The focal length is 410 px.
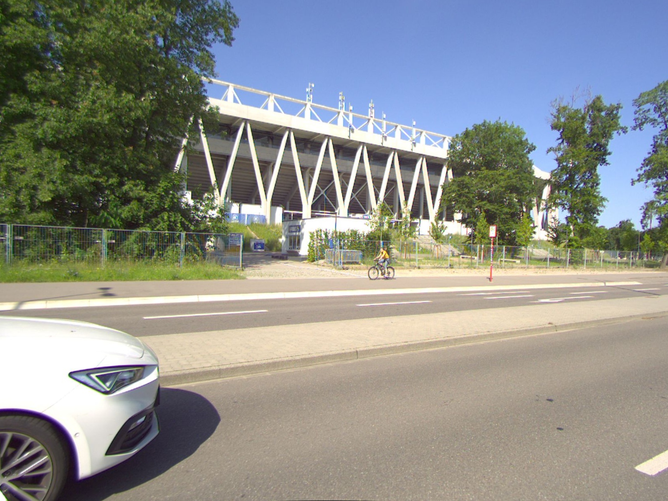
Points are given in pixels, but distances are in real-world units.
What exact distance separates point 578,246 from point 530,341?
56275 mm

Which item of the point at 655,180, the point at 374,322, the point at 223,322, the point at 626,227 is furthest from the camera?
the point at 626,227

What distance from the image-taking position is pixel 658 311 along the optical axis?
36.8 ft

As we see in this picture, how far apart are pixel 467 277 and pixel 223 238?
40.0 m

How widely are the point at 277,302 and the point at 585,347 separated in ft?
25.5

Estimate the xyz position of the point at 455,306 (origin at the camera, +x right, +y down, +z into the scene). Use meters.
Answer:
(3.55, 1.56, 11.98)

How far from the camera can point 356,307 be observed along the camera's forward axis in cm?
1133

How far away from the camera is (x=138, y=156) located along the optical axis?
2142 centimetres

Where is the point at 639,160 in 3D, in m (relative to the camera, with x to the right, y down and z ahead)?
(37.84, -10.71, 51.11)

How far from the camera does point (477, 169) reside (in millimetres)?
53880

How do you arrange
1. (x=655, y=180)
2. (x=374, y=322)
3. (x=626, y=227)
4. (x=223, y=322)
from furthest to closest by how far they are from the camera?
(x=626, y=227), (x=655, y=180), (x=223, y=322), (x=374, y=322)

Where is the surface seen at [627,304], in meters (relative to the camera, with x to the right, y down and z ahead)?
(8.38, 1.47, 11.77)

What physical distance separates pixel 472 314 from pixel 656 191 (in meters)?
55.8

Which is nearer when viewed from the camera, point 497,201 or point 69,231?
point 69,231

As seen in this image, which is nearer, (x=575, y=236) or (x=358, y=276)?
(x=358, y=276)

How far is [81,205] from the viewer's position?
2123 centimetres

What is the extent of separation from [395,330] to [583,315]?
5135 millimetres

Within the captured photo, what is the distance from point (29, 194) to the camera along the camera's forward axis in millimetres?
19737

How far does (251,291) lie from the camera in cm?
1403

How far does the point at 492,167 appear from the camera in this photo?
2095 inches

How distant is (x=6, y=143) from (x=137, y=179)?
587 cm

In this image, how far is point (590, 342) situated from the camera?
714 cm

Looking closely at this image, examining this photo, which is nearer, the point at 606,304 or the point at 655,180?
the point at 606,304
